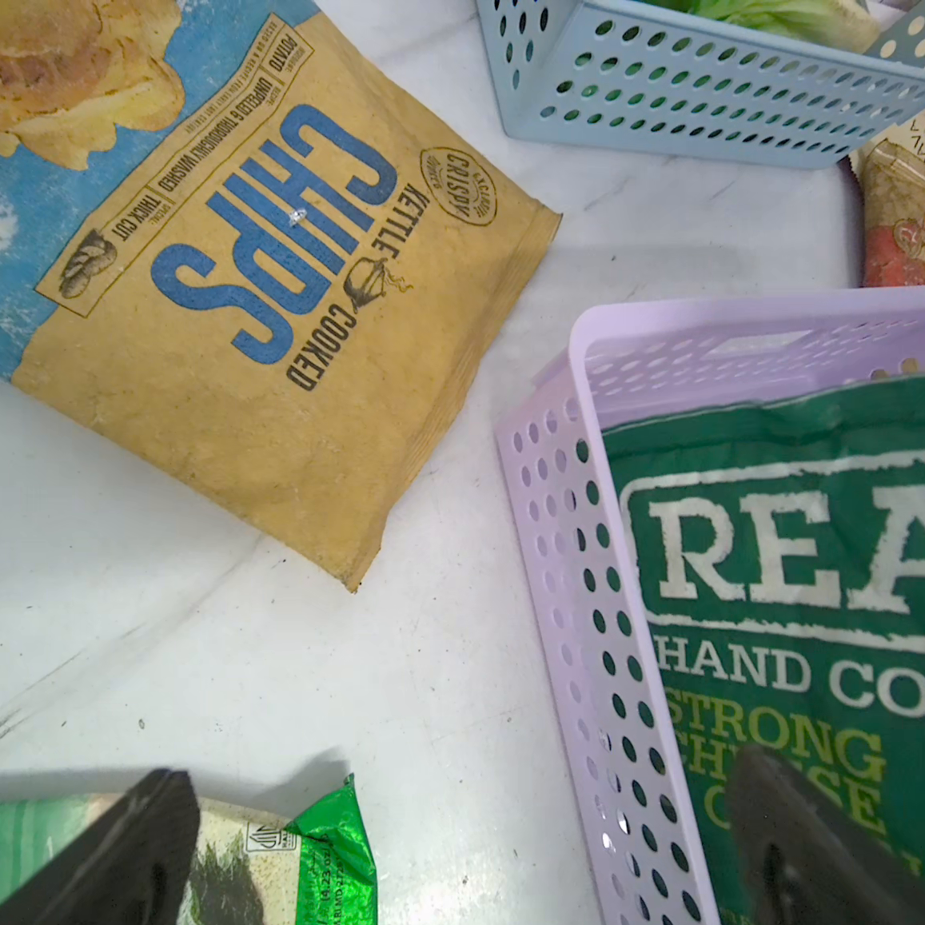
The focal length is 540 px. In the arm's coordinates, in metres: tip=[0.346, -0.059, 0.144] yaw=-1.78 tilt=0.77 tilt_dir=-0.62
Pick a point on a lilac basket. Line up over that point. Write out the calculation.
Lilac basket: pixel (620, 361)
Spot straight below the gripper: (313, 692)
Error right in the image ≈ 0.105 m
Error up in the image ≈ 0.119 m
Image right, in the arm's axes = (cos(yaw), sin(yaw)) = (cos(-1.78), sin(-1.78)) = (-0.208, -0.978)
Image up, in the arm's axes = (-sin(yaw), cos(yaw)) = (0.978, -0.208)
Move = error right × image right + error up × image up = 0.105 × (-0.208, -0.978) + 0.119 × (0.978, -0.208) = (0.095, -0.127) m
Goal = tip + move = (0.346, -0.059) + (0.095, -0.127) = (0.441, -0.186) m
Distance to move = √(0.095² + (-0.127)²) = 0.159 m
Already lined up (within 0.02 m)? 0.159 ≥ 0.02, so no
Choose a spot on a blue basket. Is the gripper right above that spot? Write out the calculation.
Blue basket: pixel (625, 74)
Spot straight below the gripper: (313, 692)
Error right in the image ≈ 0.127 m
Error up in the image ≈ 0.265 m
Image right, in the arm's axes = (cos(yaw), sin(yaw)) = (cos(-1.78), sin(-1.78)) = (-0.208, -0.978)
Image up, in the arm's axes = (-sin(yaw), cos(yaw)) = (0.978, -0.208)
Move = error right × image right + error up × image up = 0.127 × (-0.208, -0.978) + 0.265 × (0.978, -0.208) = (0.233, -0.179) m
Goal = tip + move = (0.346, -0.059) + (0.233, -0.179) = (0.579, -0.238) m
Distance to move = √(0.233² + (-0.179)²) = 0.294 m
Lined up (within 0.02 m)? 0.294 ≥ 0.02, so no
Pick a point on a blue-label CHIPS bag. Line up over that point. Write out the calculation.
Blue-label CHIPS bag: pixel (141, 194)
Spot straight below the gripper: (313, 692)
Error right in the image ≈ -0.075 m
Error up in the image ≈ 0.170 m
Image right, in the arm's axes = (cos(yaw), sin(yaw)) = (cos(-1.78), sin(-1.78)) = (-0.208, -0.978)
Image up, in the arm's axes = (-sin(yaw), cos(yaw)) = (0.978, -0.208)
Move = error right × image right + error up × image up = -0.075 × (-0.208, -0.978) + 0.170 × (0.978, -0.208) = (0.182, 0.038) m
Goal = tip + move = (0.346, -0.059) + (0.182, 0.038) = (0.528, -0.021) m
Distance to move = √(0.182² + 0.038²) = 0.186 m
Already lined up (within 0.02 m)? 0.186 ≥ 0.02, so no
